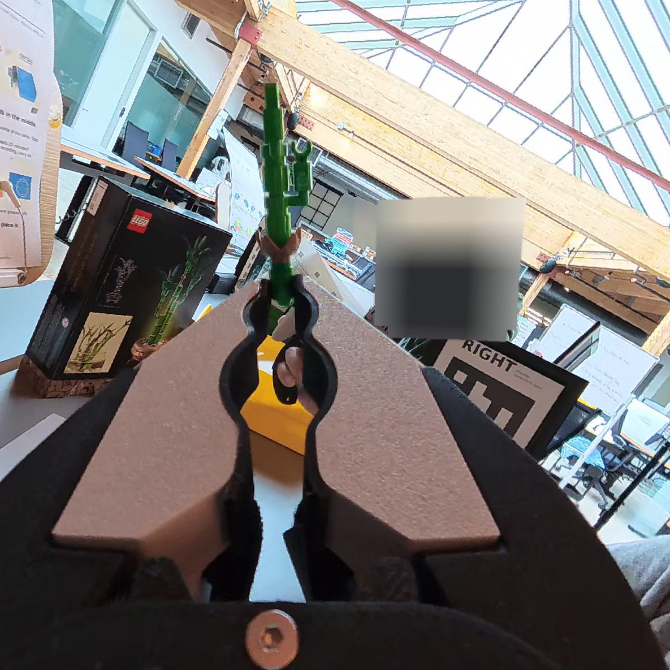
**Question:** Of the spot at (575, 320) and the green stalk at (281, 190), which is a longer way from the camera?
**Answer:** spot at (575, 320)

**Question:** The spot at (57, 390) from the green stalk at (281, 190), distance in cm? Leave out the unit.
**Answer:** 51.4

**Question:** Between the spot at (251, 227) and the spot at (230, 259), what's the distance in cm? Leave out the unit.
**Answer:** 14.7

